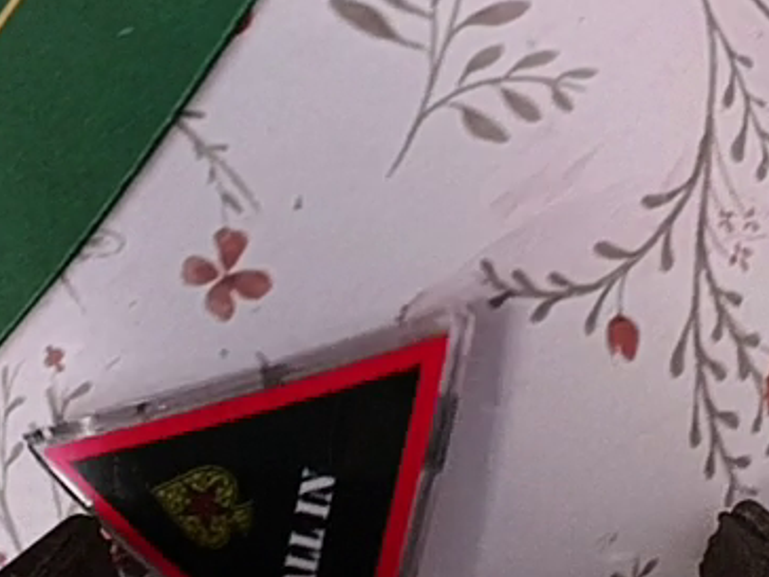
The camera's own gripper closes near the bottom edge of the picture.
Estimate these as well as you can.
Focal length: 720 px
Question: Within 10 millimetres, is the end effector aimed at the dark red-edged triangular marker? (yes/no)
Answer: No.

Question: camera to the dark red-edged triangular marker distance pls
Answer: 92 millimetres.

